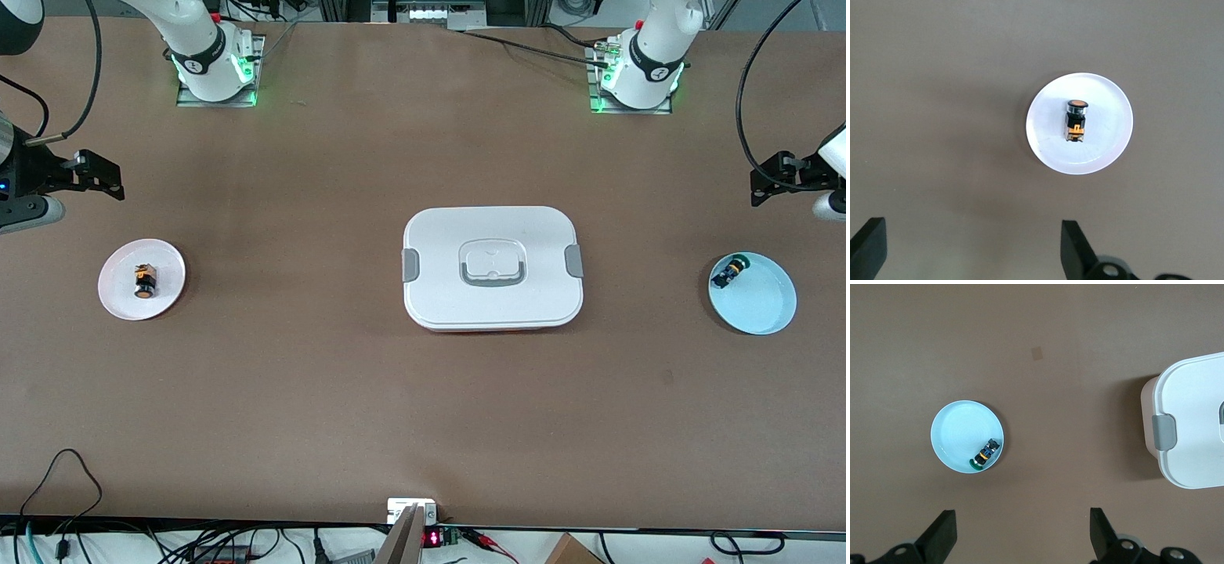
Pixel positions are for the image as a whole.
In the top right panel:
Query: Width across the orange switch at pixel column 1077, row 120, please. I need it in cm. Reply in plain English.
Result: The breadth of the orange switch at pixel column 1077, row 120 is about 3.0 cm.
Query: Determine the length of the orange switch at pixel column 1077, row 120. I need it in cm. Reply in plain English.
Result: Taking its longest dimension, the orange switch at pixel column 1077, row 120 measures about 7.3 cm.
